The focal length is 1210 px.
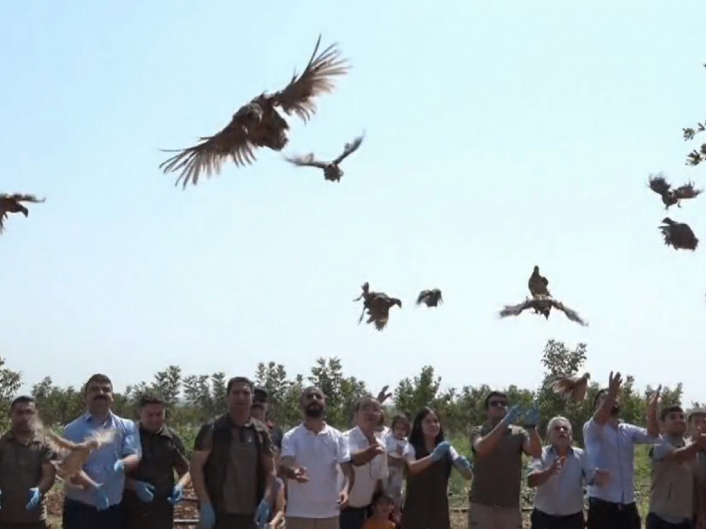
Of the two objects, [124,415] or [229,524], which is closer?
[229,524]

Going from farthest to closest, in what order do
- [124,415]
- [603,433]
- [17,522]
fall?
[124,415]
[603,433]
[17,522]

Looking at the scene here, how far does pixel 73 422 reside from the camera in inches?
285

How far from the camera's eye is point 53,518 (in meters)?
11.7

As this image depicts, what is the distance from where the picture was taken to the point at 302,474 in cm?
737

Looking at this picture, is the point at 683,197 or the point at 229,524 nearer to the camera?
the point at 229,524

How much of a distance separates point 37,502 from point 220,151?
2689 millimetres

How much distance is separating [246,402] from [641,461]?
1294cm

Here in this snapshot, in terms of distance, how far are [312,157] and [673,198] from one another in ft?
8.57

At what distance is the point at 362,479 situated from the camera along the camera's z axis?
8.01 metres

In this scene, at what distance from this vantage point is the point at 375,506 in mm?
7967

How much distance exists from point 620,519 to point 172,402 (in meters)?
16.6

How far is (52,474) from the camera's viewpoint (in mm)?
6967

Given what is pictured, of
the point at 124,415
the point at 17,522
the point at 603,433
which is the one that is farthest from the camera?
the point at 124,415

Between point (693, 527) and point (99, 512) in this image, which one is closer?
point (99, 512)

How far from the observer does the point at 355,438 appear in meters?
7.87

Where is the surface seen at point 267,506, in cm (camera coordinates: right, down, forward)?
(-51, 144, 716)

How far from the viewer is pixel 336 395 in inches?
801

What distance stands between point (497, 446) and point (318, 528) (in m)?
1.40

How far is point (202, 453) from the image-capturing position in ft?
23.4

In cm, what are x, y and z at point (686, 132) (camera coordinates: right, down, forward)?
(202, -80, 745)

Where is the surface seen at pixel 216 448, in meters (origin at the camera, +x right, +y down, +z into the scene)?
(-0.81, 1.10, 7.16)

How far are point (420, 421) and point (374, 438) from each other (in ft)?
1.70
